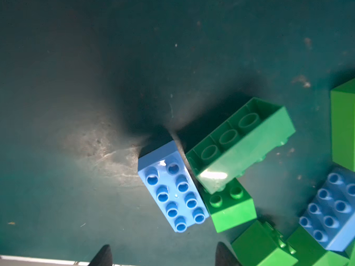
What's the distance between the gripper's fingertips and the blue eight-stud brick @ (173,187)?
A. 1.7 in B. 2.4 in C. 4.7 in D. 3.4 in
A.
